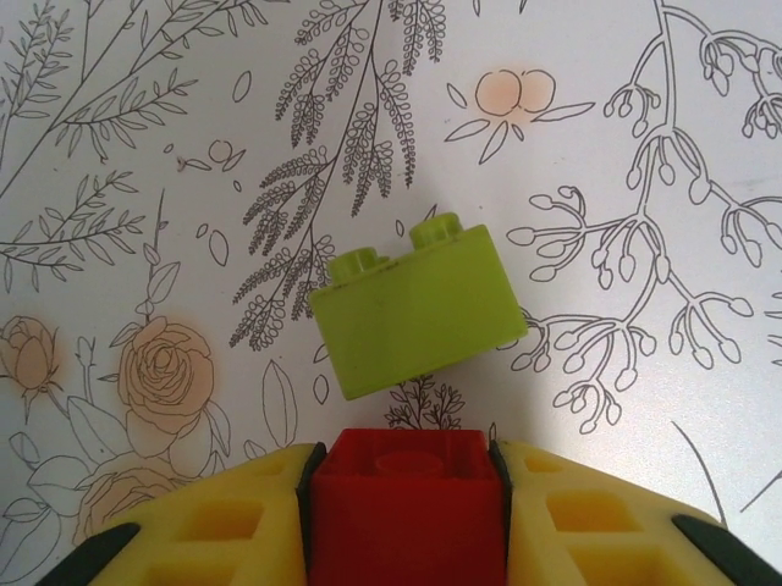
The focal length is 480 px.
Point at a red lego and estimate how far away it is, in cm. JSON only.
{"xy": [406, 501], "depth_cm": 7.6}
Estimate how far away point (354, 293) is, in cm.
7.8
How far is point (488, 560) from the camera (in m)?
0.075
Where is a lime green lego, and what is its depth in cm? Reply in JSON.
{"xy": [400, 318], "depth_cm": 7.7}
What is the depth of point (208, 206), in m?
0.116
